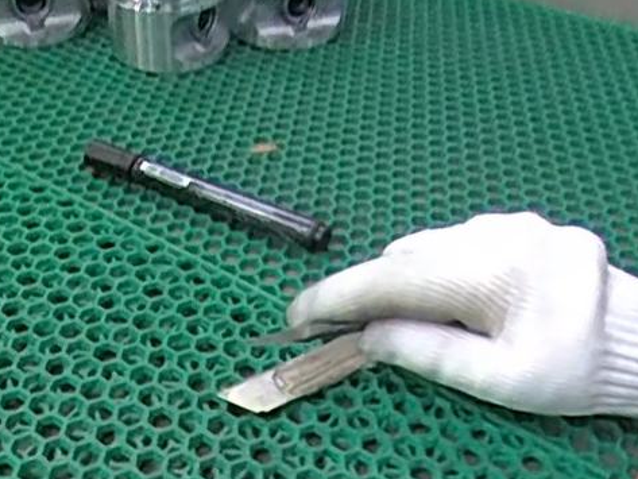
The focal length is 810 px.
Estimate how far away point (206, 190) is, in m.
0.413
